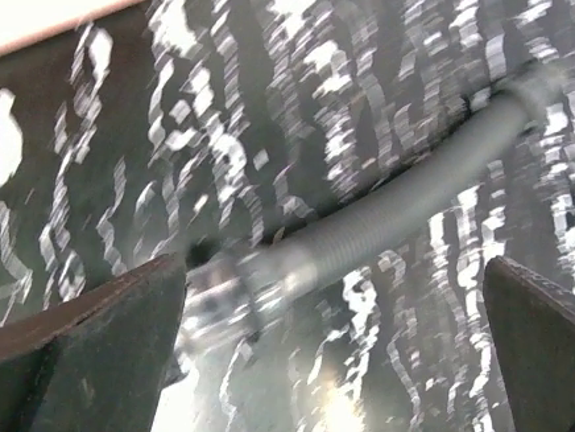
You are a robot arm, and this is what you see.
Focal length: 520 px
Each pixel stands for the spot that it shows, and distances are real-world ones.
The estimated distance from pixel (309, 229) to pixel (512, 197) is 10 inches.
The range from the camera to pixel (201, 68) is 15 inches.
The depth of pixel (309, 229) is 15 inches.
